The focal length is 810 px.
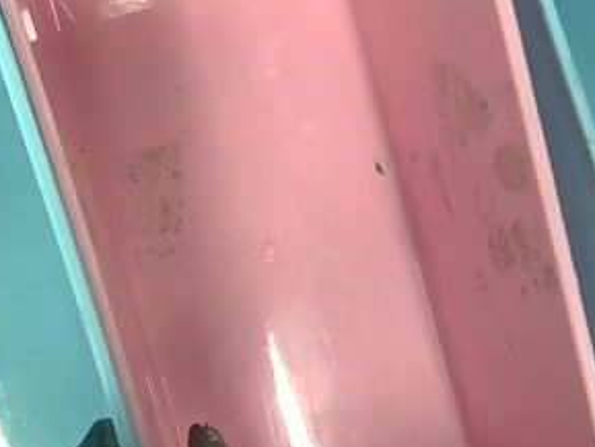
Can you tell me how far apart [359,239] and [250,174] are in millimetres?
30

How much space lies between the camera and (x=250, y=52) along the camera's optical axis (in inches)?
7.70

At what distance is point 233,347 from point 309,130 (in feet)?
0.177

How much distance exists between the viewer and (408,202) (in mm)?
195

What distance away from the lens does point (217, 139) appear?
194 millimetres

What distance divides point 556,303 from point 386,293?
0.172 feet

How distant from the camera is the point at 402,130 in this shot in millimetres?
189

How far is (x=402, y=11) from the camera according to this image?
17.7 centimetres

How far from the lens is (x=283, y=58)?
0.643 ft

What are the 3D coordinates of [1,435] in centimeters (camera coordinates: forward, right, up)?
(19.1, -7.5, -5.3)

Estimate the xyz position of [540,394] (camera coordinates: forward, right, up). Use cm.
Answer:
(16.0, 4.7, -3.3)

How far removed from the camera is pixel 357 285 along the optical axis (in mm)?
195

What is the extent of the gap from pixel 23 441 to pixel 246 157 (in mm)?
90

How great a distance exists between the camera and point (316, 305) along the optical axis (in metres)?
0.194

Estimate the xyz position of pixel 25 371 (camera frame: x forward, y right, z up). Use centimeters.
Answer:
(19.2, -6.8, -3.7)

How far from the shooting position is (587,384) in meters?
0.145

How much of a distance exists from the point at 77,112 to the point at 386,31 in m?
0.072

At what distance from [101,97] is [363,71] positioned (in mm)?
61
